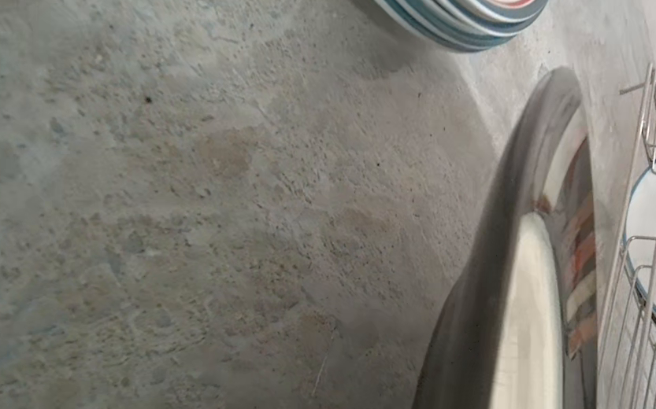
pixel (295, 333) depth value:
16.3 centimetres
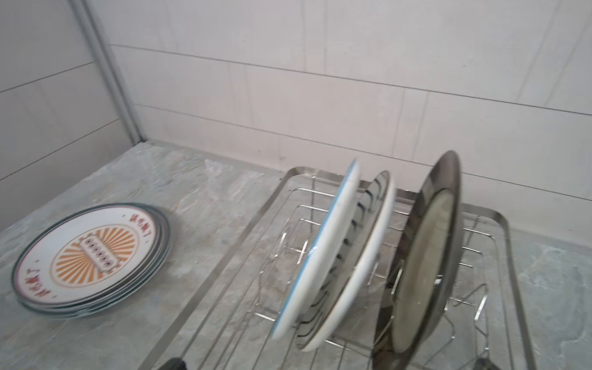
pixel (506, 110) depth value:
41.8 centimetres
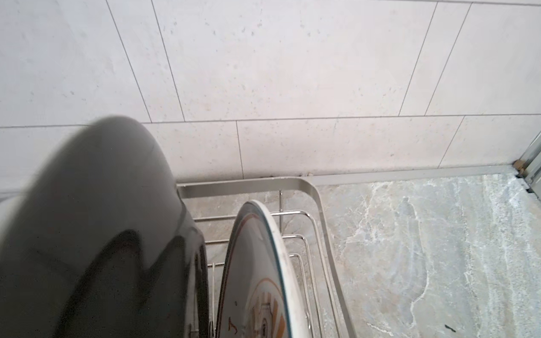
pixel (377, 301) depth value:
27.6 centimetres
